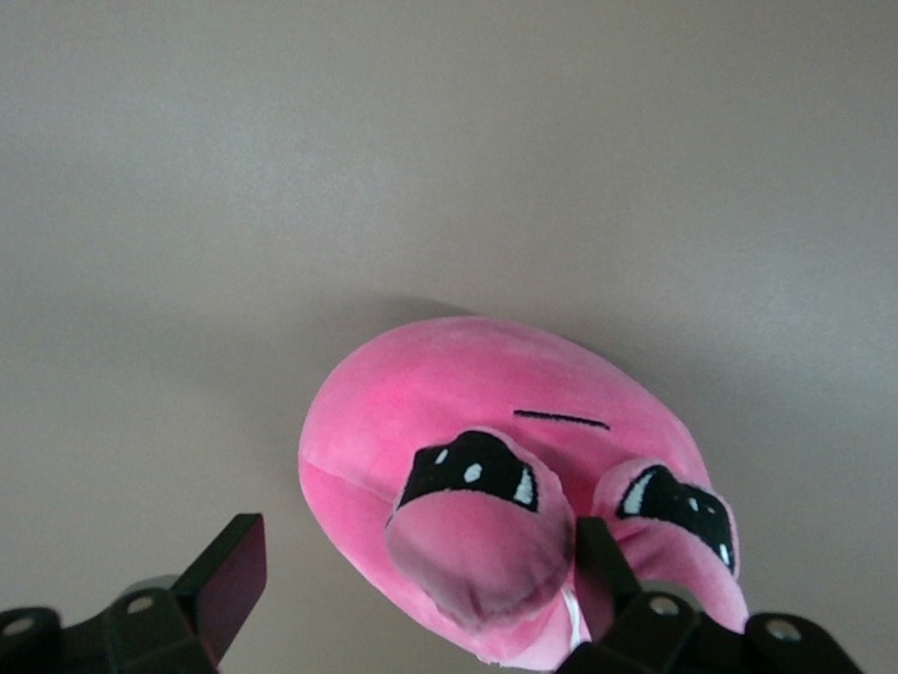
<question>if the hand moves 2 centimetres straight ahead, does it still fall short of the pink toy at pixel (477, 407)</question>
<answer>yep</answer>
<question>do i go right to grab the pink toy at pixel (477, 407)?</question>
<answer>yep</answer>
